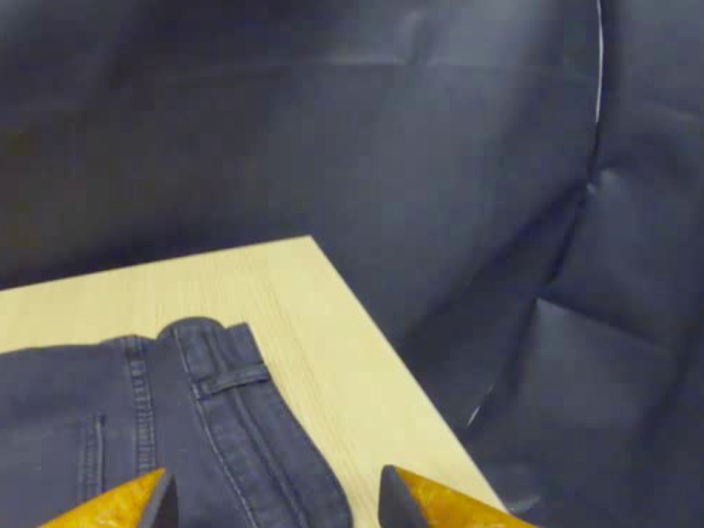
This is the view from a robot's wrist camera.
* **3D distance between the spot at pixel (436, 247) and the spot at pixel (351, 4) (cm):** 33.6
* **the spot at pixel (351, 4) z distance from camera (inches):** 15.8
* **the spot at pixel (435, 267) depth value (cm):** 57.3
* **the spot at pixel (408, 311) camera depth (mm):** 596
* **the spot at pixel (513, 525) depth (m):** 0.096
